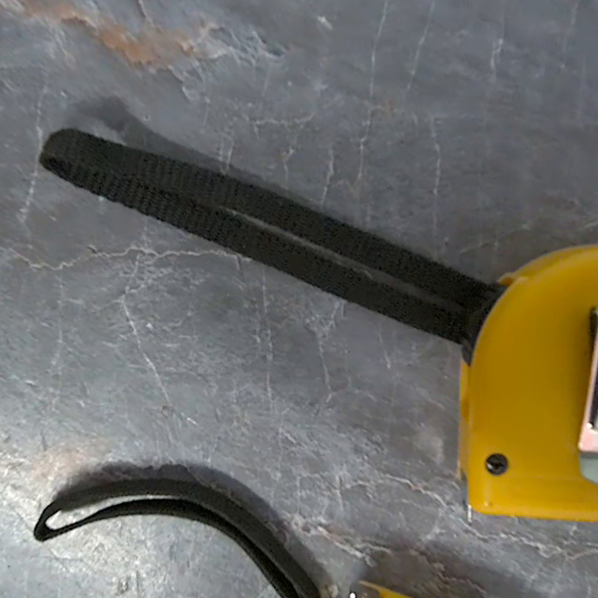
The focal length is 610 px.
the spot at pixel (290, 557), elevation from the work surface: 0 cm.
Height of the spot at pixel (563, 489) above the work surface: 3 cm.
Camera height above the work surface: 15 cm.
